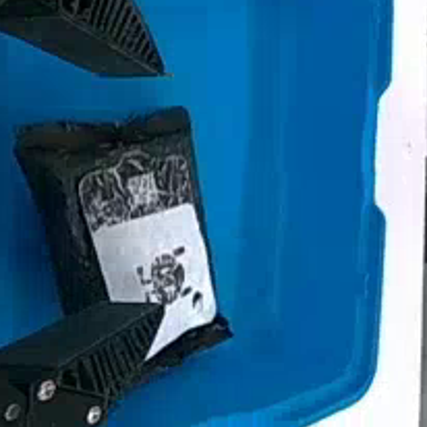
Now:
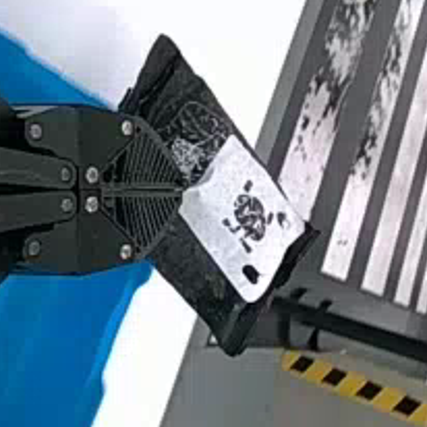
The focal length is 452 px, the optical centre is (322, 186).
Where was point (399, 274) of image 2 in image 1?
out of view
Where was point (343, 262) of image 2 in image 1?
out of view
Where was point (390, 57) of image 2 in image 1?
out of view
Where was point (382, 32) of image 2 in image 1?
out of view
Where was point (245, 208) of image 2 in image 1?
moved
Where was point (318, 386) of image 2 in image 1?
out of view
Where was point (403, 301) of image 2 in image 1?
out of view
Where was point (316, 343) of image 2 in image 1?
out of view
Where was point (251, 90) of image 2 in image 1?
out of view
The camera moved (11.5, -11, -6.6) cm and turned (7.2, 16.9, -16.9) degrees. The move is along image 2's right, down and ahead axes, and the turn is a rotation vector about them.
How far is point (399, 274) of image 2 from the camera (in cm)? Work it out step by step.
Same point in image 1: out of view, so can't triangulate
Depth by eye ≈ 406.0 cm
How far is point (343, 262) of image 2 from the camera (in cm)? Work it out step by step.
Same point in image 1: out of view, so can't triangulate
Depth by eye ≈ 289.7 cm
